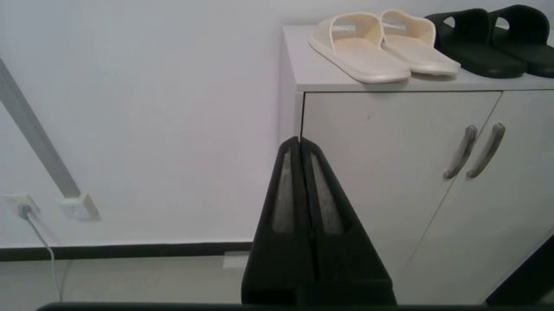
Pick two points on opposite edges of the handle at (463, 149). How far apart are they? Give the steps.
Real size: about 7.2 cm
Endpoints: (449, 178), (475, 126)
Size in the image = sqrt((475 - 449)^2 + (178 - 126)^2) = 58 px
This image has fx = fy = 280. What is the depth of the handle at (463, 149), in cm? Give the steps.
Depth = focal length * real size / size in the image = 280 * 7.2 / 58 = 34.8 cm
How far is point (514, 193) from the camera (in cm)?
39.9
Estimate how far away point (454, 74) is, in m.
0.280
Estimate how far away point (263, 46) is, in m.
0.480
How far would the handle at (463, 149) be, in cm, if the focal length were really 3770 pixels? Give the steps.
Depth = focal length * real size / size in the image = 3770 * 7.2 / 58 = 468.0 cm
